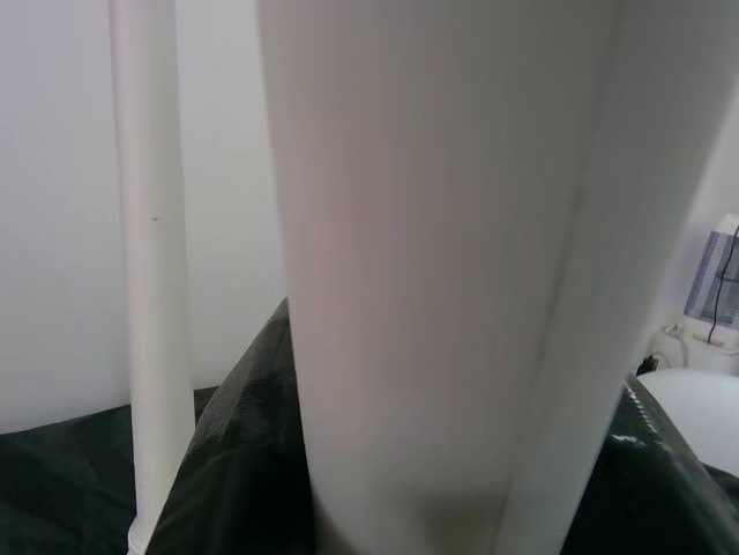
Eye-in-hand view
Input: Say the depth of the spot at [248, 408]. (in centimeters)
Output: 6.1 cm
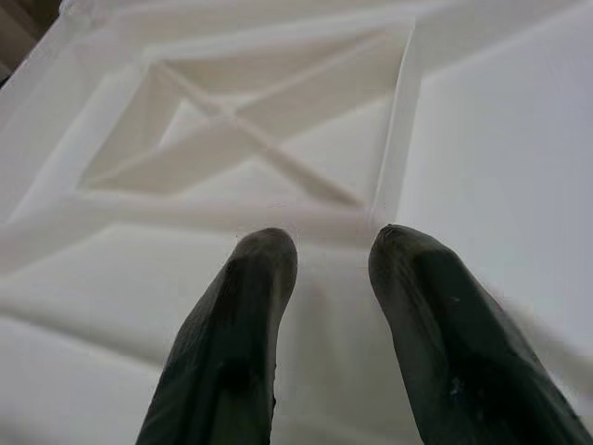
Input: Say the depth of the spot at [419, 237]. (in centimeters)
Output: 8.6 cm
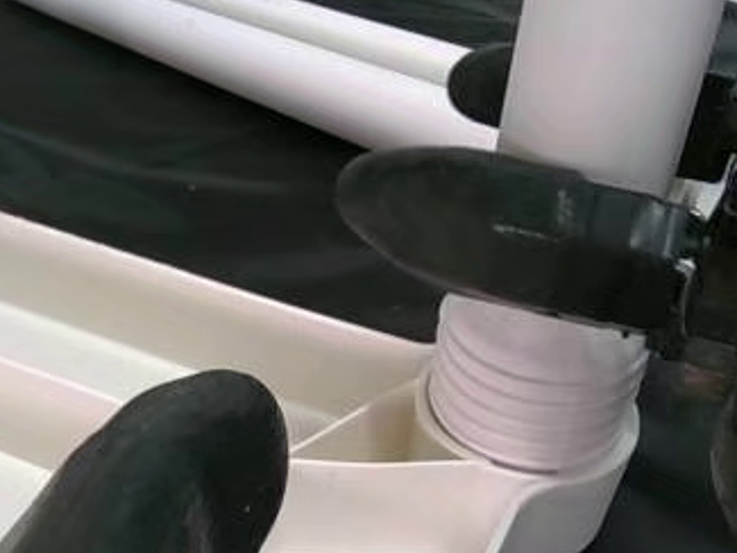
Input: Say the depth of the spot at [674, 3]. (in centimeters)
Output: 17.4 cm
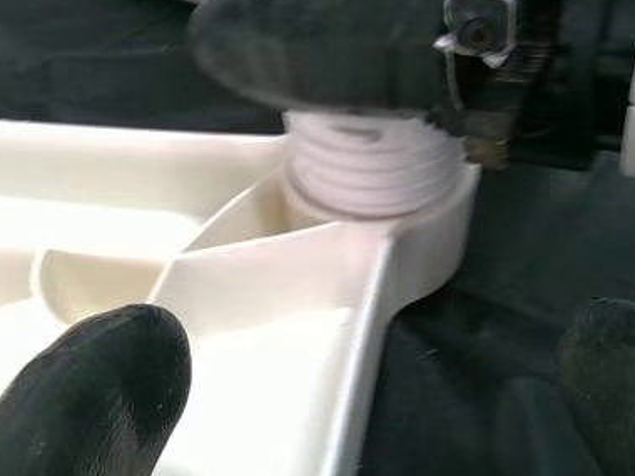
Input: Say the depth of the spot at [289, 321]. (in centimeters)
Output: 19.0 cm
